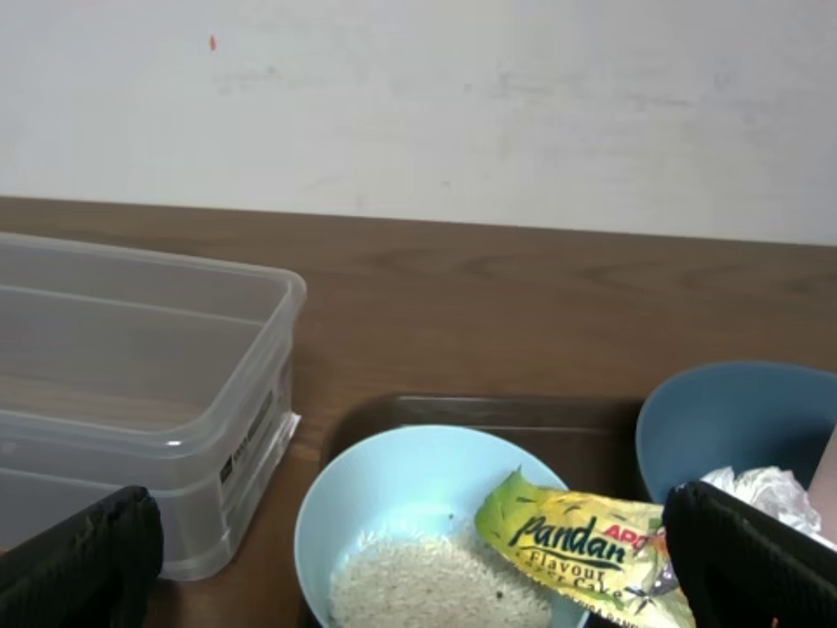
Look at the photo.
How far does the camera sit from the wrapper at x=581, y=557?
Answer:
20.6 cm
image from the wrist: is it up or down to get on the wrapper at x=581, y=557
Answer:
down
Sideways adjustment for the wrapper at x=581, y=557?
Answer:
right: 6.3 cm
